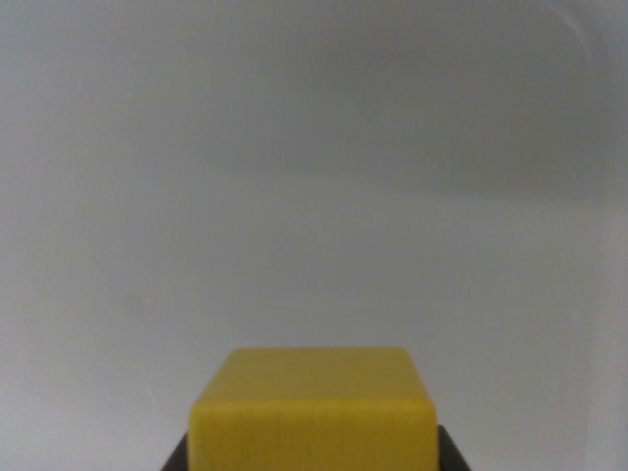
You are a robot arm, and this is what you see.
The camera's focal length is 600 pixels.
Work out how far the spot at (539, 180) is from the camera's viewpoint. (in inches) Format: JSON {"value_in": 12.4}
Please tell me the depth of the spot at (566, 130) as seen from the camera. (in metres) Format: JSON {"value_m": 0.313}
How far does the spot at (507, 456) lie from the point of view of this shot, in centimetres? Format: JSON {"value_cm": 32.5}
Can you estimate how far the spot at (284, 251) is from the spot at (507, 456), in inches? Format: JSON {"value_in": 6.4}
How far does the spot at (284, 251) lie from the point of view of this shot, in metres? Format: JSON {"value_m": 0.325}
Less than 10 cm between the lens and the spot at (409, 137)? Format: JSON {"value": false}
